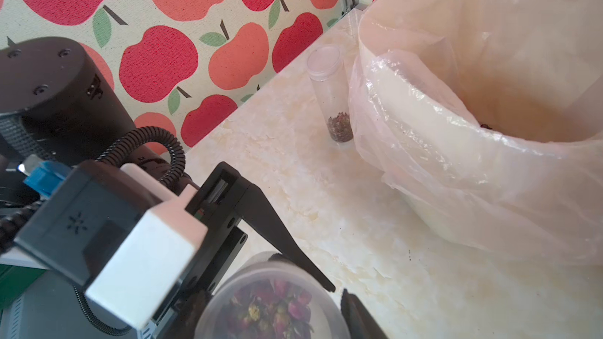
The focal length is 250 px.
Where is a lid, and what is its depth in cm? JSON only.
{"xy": [324, 61], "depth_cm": 37.0}
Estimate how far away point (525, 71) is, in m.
0.305
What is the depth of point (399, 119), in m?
0.205
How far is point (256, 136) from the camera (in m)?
0.609
